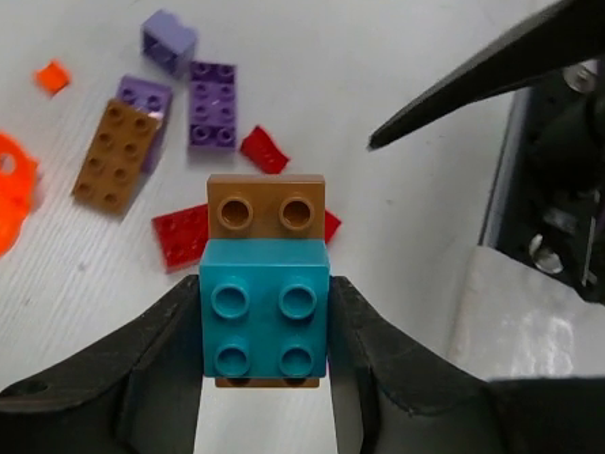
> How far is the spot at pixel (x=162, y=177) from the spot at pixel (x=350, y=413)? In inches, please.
Roughly 11.0 in.
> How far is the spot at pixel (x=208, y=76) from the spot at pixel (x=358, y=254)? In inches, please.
Roughly 6.2 in.
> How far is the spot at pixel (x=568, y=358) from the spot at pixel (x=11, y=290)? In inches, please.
Roughly 14.6 in.
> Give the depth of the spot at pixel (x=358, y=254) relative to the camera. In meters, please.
Roughly 0.364 m.
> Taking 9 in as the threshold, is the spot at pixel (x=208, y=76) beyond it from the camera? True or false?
True.
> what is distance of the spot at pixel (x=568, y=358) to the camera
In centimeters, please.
Roughly 38.3 cm.
